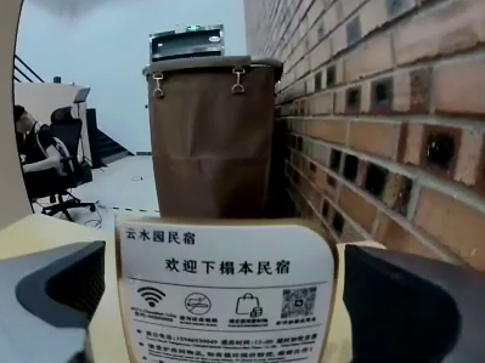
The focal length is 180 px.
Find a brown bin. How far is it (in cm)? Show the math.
Pixel: (213, 136)
Edge pixels: (151, 137), (271, 137)
Apparent span = 271 − 151 = 120 px
Real span ≈ 36.2 cm
Distance = focal length × real span ÷ apparent span = 180 × 36.2 ÷ 120 = 54.3 cm
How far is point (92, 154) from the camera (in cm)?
309.6
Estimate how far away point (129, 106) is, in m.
4.083
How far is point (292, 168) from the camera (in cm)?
67.5
